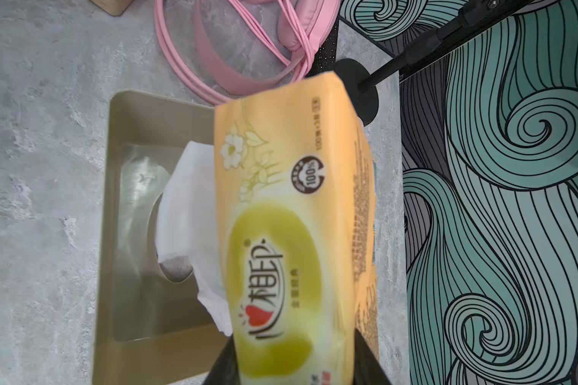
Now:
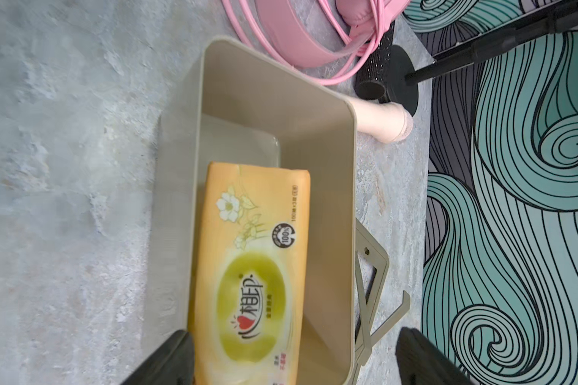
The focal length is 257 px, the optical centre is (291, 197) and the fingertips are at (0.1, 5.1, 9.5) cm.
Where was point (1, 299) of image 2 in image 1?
[0, 297]
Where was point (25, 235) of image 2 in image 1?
[16, 250]
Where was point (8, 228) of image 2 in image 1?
[4, 246]
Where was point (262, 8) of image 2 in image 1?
[201, 56]
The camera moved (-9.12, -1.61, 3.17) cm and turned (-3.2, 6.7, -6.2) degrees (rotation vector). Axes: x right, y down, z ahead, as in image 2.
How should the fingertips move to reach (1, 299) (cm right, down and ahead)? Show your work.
Same point in image 1: (0, 297)
Lens distortion: small
Without the rotation = (0, 297) rotated by (3.2, -6.7, 6.2) degrees = (-83, 257)
Disparity in x = -83 - 1 = -84 px
Pixels from centre = -83 - 291 = -374 px
Depth = (focal length * move right - pixels from centre * move ahead) / disparity = (257 * (-9.12) - (-374) * 3.17) / (-84) = (-2343.84 - (-1185.58)) / (-84) = -1158.26 / (-84) = 13.8 cm
Right of the camera: about -15.7 cm
Down from the camera: about 5.1 cm
From the fingertips = (right, down, depth) - fingertips = (-15.7, 5.1, 13.8) - (0.1, 5.1, 9.5) = (-15.8, 0.0, 4.3) cm
Would closing now pinch that exact spot? no
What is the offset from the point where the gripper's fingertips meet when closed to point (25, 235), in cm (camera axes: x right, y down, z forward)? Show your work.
Same point in image 1: (16, 250)
Lens distortion: small
Without the rotation = (16, 250) rotated by (3.2, -6.7, 6.2) degrees = (-60, 206)
Disparity in x = -60 - 25 = -85 px
Pixels from centre = -60 - 291 = -351 px
Depth = (focal length * move right - pixels from centre * move ahead) / disparity = (257 * (-9.12) - (-351) * 3.17) / (-85) = (-2343.84 - (-1112.67)) / (-85) = -1231.17 / (-85) = 14.5 cm
Right of the camera = (x - centre x) * depth / focal length = (25 - 291) * 14.5 / 257 = -15.0 cm
Down from the camera = (y - centre y) * depth / focal length = (235 - 197) * 14.5 / 257 = 2.1 cm
From the fingertips = (right, down, depth) - fingertips = (-15.0, 2.1, 14.5) - (0.1, 5.1, 9.5) = (-15.1, -3.0, 5.0) cm
Would closing now pinch that exact spot? no
